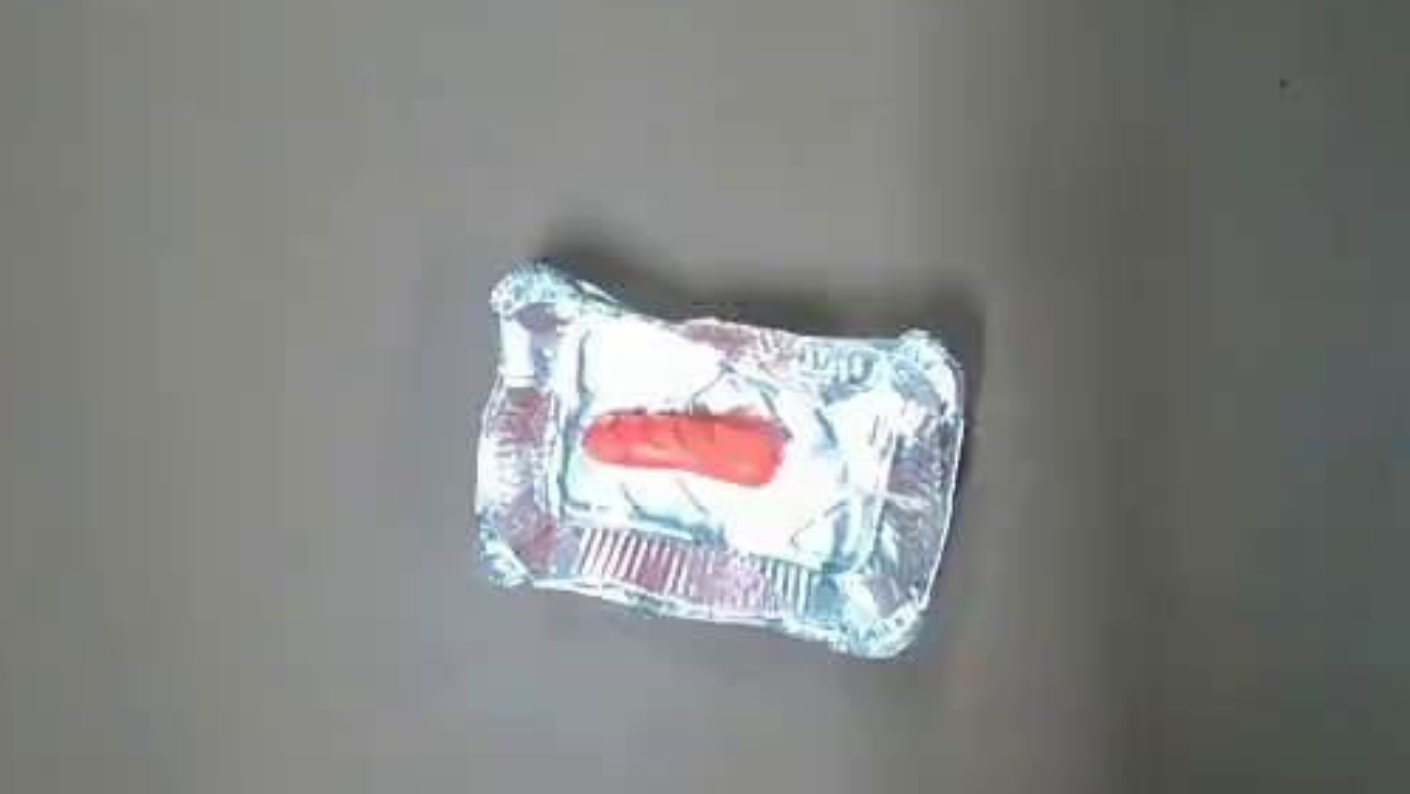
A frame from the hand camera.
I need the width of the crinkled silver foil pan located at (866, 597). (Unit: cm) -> roughly 14.3 centimetres
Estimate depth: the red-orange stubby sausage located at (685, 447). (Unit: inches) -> Around 20.8 inches.
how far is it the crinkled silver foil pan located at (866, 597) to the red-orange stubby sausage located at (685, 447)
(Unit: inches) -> Close to 4.5 inches.
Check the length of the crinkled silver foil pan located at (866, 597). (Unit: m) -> 0.220 metres, roughly.
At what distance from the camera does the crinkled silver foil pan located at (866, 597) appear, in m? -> I'd say 0.532 metres.
